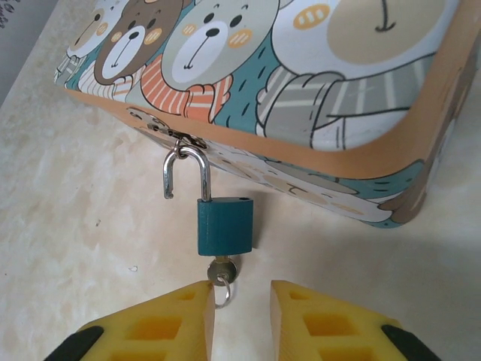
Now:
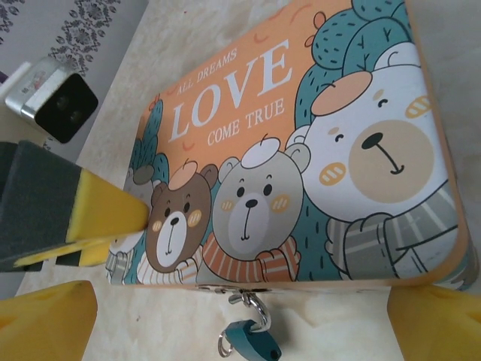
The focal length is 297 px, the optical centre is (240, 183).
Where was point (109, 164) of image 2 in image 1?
[43, 102]
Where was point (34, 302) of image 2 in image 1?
on the gripper
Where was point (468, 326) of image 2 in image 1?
on the gripper
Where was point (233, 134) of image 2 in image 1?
out of view
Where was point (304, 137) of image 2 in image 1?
out of view
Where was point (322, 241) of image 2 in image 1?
moved
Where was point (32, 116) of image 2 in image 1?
out of view
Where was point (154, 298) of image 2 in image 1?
[119, 194]
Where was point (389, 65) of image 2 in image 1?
out of view
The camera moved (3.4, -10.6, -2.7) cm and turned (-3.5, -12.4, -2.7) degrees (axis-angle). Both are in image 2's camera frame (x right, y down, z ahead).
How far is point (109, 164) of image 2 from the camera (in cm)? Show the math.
Same point in image 1: (43, 102)
Lens distortion: small
Corrected for the turn = (43, 102) rotated by (3.5, 12.4, 2.7) degrees = (126, 85)
Shift in y = 85 - 164 = -79 px
Pixels from centre = 85 - 183 = -98 px
Depth = (focal length * move down - pixels from centre * move ahead) / shift = (297 * (-10.6) - (-98) * (-2.7)) / (-79) = (-3148.2 - 264.6) / (-79) = -3412.8 / (-79) = 43.2 cm
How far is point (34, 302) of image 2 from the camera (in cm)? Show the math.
Same point in image 1: it moves with the camera, so can't triangulate
Depth by eye ~ 7.5 cm
